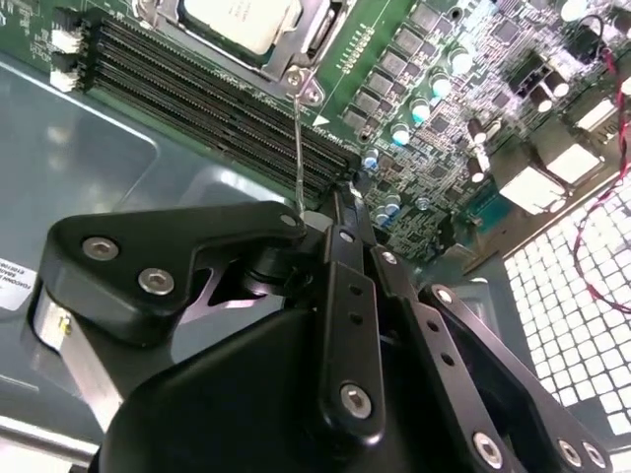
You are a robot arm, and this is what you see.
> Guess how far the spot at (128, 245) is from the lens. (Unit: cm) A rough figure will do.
Roughly 8 centimetres
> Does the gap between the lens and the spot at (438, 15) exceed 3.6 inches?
Yes
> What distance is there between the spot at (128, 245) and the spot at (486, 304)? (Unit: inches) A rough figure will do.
Roughly 6 inches
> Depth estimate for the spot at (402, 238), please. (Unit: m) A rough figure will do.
Roughly 0.24 metres
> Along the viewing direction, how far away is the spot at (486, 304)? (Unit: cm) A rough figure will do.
Roughly 18 centimetres
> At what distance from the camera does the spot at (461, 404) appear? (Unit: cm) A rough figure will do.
Roughly 7 centimetres
